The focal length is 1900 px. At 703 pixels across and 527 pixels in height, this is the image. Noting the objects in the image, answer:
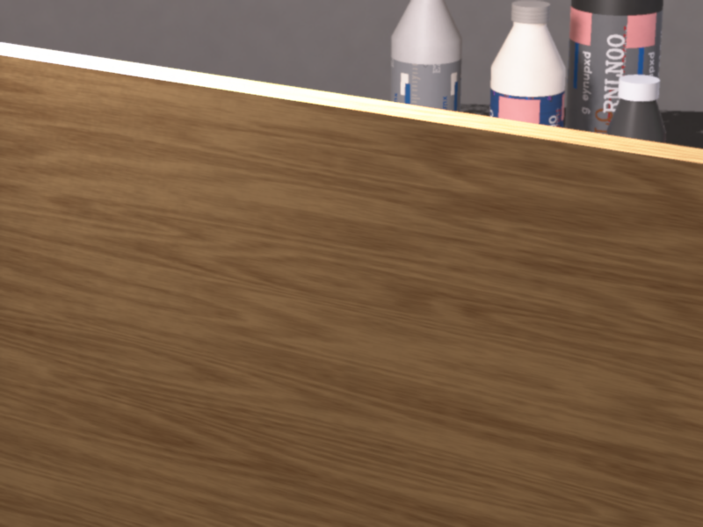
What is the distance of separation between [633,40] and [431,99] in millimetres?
175

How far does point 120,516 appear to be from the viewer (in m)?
0.960

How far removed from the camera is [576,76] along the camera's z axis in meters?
1.579

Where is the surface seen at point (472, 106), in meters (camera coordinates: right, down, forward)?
(0.303, -0.393, 4.762)

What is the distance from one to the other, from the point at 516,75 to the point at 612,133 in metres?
0.106

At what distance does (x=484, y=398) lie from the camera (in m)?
0.827

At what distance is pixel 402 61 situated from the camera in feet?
5.242

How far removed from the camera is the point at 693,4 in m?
4.654

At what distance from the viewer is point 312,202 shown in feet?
2.775

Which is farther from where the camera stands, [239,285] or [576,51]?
[576,51]

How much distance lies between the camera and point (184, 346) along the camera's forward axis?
90.8 centimetres

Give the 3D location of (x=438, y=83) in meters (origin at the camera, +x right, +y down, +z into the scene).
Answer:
(0.073, -0.152, 1.597)

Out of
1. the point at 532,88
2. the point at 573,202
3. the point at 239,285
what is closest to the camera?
the point at 573,202

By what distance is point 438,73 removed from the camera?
5.230 ft

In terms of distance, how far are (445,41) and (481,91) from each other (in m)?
3.205

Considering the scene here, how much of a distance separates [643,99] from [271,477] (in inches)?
23.96

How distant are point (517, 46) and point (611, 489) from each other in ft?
2.409

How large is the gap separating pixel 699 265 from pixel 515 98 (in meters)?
0.747

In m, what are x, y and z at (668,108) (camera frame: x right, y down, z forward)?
(0.791, -0.387, 4.742)

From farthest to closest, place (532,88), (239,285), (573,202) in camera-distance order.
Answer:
(532,88), (239,285), (573,202)

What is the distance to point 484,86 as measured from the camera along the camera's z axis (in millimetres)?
4770
